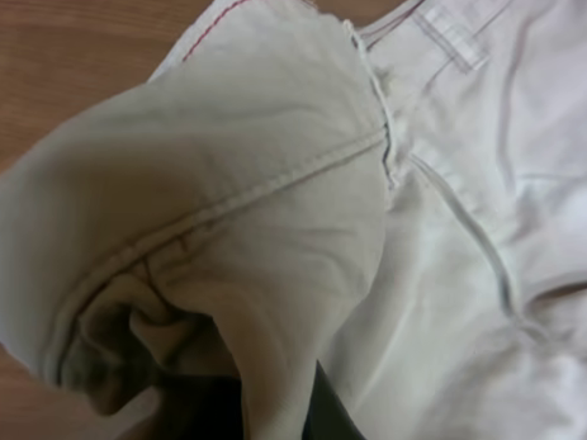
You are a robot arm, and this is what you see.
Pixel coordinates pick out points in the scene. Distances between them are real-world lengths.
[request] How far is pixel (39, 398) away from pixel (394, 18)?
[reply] I get 0.338 metres.
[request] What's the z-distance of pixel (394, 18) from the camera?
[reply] 0.282 metres.
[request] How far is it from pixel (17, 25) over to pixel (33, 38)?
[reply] They're about 0.013 metres apart.
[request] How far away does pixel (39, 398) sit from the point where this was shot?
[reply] Pixel (39, 398) sits about 0.247 metres away.
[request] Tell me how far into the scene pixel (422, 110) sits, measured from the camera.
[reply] It's about 0.276 metres away.
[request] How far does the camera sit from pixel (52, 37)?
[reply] The camera is 0.253 metres from pixel (52, 37).
